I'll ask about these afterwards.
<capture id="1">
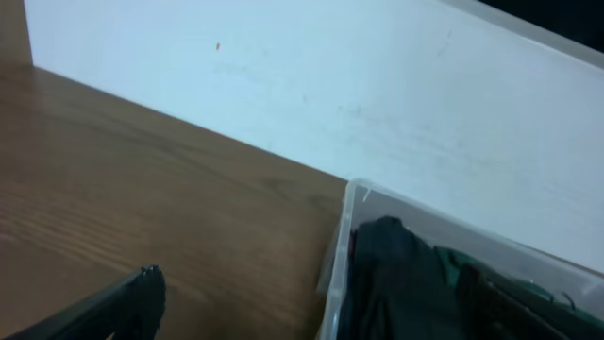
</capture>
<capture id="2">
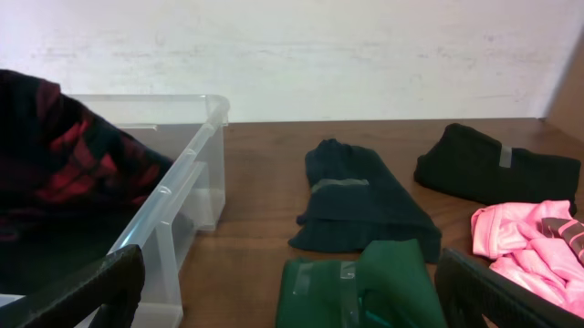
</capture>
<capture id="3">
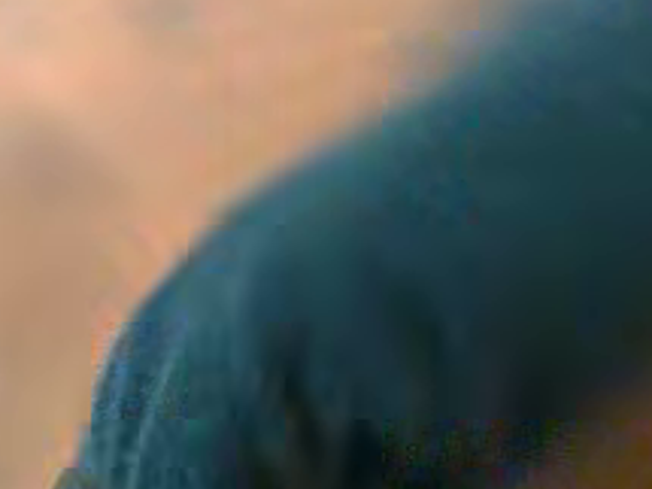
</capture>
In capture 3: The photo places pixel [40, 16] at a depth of 410 mm.
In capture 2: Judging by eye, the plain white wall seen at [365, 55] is 556 mm from the camera.
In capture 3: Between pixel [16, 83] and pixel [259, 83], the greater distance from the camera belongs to pixel [16, 83].
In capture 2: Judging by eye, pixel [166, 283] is 240 mm from the camera.
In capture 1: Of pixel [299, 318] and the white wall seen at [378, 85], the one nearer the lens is pixel [299, 318].
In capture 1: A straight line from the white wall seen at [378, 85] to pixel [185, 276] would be 428 mm long.
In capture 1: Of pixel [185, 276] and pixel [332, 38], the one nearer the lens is pixel [185, 276].
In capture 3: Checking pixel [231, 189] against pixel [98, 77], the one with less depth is pixel [231, 189].
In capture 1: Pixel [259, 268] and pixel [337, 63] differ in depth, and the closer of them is pixel [259, 268].
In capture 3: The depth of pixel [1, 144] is 390 mm.
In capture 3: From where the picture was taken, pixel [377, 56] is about 319 mm away.
